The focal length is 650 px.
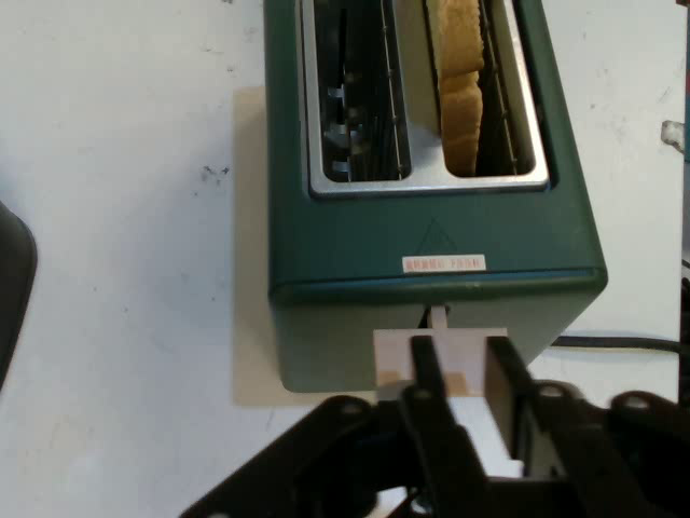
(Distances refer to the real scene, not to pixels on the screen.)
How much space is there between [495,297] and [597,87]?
301mm

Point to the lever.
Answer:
[441,346]

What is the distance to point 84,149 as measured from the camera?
1.458 feet

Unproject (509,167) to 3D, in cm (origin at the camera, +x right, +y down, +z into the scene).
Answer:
(7.0, -3.9, 28.1)

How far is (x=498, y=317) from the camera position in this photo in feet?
0.85

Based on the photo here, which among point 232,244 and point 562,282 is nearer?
point 562,282

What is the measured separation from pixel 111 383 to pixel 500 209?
252 millimetres

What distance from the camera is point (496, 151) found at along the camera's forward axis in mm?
294

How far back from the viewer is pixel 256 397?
0.38 metres

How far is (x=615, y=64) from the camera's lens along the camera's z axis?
0.48 m

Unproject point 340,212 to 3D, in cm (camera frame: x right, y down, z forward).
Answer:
(-0.2, -1.8, 24.9)

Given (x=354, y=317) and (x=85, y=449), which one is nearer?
(x=354, y=317)

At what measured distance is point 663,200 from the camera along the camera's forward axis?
17.38 inches

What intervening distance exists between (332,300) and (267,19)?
139 millimetres

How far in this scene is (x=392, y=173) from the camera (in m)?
0.31

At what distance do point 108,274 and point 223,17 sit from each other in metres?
0.22

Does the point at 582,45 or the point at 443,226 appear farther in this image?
the point at 582,45

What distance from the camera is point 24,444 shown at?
36.7cm
